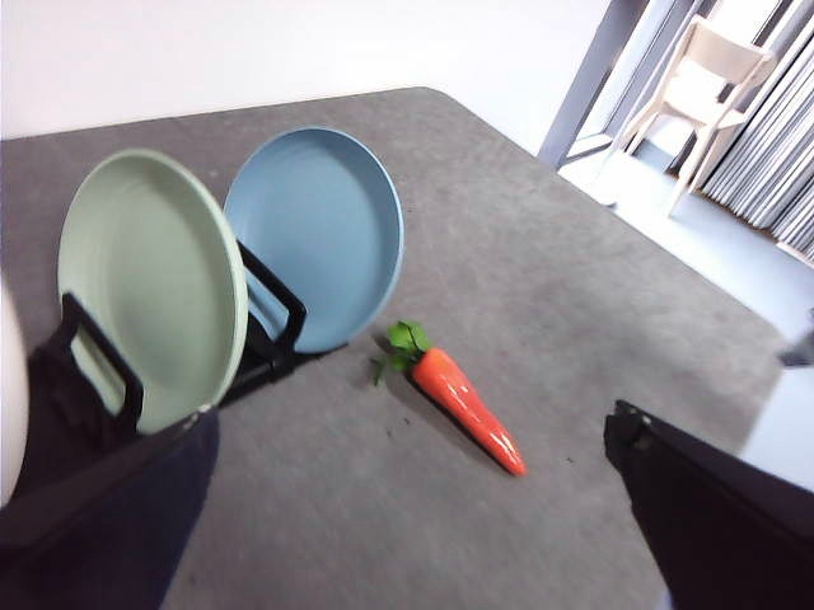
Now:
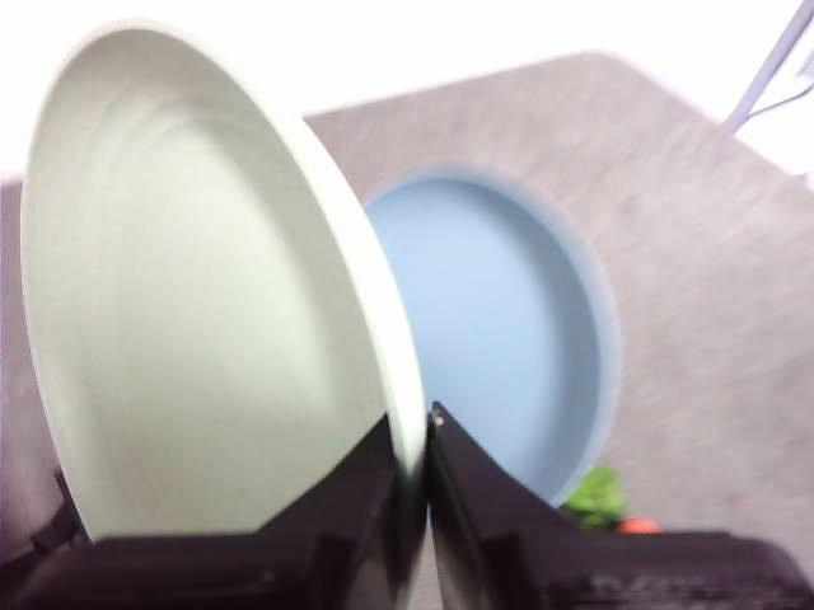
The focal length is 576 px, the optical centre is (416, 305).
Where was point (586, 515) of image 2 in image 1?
[402, 350]
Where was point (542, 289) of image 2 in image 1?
[369, 193]
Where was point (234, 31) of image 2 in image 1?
[146, 44]
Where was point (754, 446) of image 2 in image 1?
[518, 327]
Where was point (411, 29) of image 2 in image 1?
[282, 56]
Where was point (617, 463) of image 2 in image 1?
[430, 334]
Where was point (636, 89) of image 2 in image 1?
[454, 115]
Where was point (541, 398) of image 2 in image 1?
[371, 258]
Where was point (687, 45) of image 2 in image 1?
[496, 89]
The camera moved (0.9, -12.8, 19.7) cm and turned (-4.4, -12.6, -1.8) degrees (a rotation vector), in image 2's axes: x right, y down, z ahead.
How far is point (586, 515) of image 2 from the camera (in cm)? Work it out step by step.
In image 1: (402, 350)
Lens distortion: small
Without the rotation = (402, 350) rotated by (4.4, 12.6, 1.8) degrees = (529, 307)
Parallax in y = 307 - 515 = -208 px
Pixels from centre = 307 - 305 = 2 px
Depth = (focal length × move down - pixels from centre × move ahead) / parallax = (576 × (-12.8) - 2 × 19.7) / (-208) = (-7372.8 - 39.4) / (-208) = -7412.2 / (-208) = 35.6 cm
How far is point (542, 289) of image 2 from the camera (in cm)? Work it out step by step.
In image 1: (369, 193)
Lens distortion: small
Without the rotation = (369, 193) rotated by (4.4, 12.6, 1.8) degrees = (501, 146)
Parallax in y = 146 - 289 = -143 px
Pixels from centre = 146 - 305 = -159 px
Depth = (focal length × move down - pixels from centre × move ahead) / parallax = (576 × (-12.8) - (-159) × 19.7) / (-143) = (-7372.8 - (-3132.3)) / (-143) = -4240.5 / (-143) = 29.7 cm
